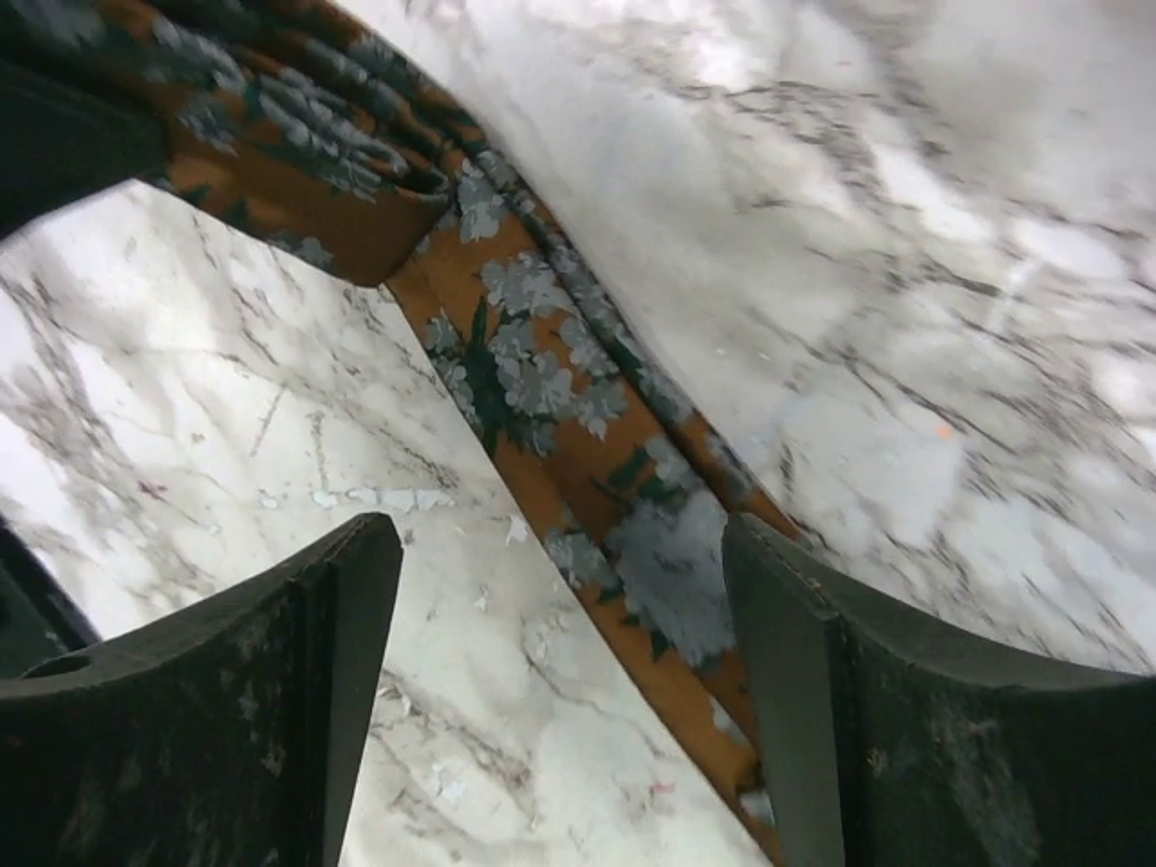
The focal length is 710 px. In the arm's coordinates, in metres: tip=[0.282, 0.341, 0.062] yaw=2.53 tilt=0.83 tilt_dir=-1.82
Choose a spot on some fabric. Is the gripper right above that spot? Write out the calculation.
Fabric: pixel (315, 139)
Where the gripper would land: (611, 500)
Offset right in the image ≈ -0.053 m
Offset up in the image ≈ 0.085 m
Image right, in the arm's axes = (cos(yaw), sin(yaw)) = (cos(2.53), sin(2.53)) = (-0.819, 0.574)
Image up, in the arm's axes = (-sin(yaw), cos(yaw)) = (-0.574, -0.819)
Move = offset right * image right + offset up * image up = -0.053 * (-0.819, 0.574) + 0.085 * (-0.574, -0.819) = (-0.005, -0.100) m
Goal = tip + move = (0.282, 0.341) + (-0.005, -0.100) = (0.277, 0.241) m
Distance to move = sqrt((-0.005)^2 + (-0.100)^2) = 0.100 m
Lined up (within 0.02 m)? 0.100 >= 0.02, so no
